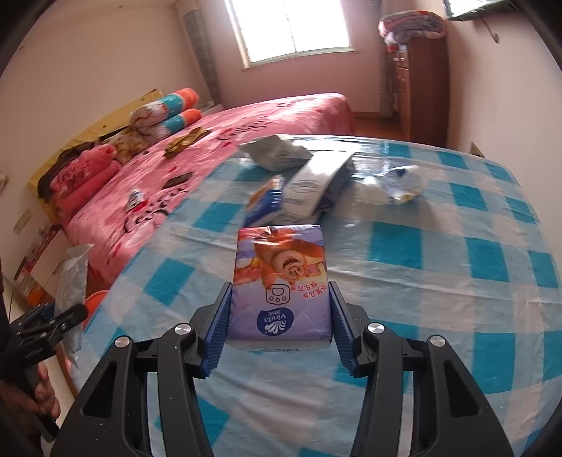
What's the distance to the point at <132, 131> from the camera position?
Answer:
Maybe 1.56 metres.
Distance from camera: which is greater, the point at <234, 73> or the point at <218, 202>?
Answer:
The point at <234, 73>, I'd say.
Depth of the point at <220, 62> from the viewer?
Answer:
Roughly 2.23 metres from the viewpoint.
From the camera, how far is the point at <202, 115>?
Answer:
1.97 metres from the camera.
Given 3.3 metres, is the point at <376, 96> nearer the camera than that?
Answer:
Yes.
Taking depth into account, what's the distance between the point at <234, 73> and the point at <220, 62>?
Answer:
Around 0.31 metres.
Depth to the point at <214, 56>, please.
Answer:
Approximately 2.16 metres.
